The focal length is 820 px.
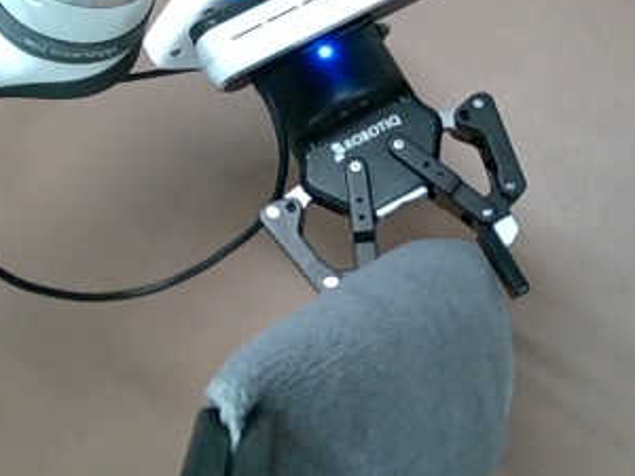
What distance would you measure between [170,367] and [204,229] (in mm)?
122

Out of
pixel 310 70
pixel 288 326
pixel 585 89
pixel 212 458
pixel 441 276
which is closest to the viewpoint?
pixel 212 458

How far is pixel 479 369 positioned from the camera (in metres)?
0.22

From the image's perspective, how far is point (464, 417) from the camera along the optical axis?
21.1cm

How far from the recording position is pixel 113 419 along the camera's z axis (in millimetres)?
728

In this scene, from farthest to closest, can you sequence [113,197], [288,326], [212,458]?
[113,197]
[288,326]
[212,458]

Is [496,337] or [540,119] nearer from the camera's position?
[496,337]

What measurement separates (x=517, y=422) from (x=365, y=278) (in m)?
0.45

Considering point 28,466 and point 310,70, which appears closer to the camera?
point 310,70

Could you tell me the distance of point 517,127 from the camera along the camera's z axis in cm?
65.3

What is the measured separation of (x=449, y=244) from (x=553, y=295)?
16.45 inches

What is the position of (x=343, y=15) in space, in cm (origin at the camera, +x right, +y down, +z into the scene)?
(1.4, -11.4, 41.4)

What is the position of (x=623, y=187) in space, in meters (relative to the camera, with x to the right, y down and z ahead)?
(0.231, -0.039, 0.622)

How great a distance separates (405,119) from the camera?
0.44 metres

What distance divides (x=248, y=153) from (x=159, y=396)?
224 mm

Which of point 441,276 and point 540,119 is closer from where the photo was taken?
point 441,276

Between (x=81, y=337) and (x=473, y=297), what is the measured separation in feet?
1.95

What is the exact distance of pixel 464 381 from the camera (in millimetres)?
211

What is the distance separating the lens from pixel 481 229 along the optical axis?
1.480 feet

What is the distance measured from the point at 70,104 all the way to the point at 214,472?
2.352 feet

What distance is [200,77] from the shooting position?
0.75m

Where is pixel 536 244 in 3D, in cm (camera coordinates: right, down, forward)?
(16.8, 0.4, 63.6)

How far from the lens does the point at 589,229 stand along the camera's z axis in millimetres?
626
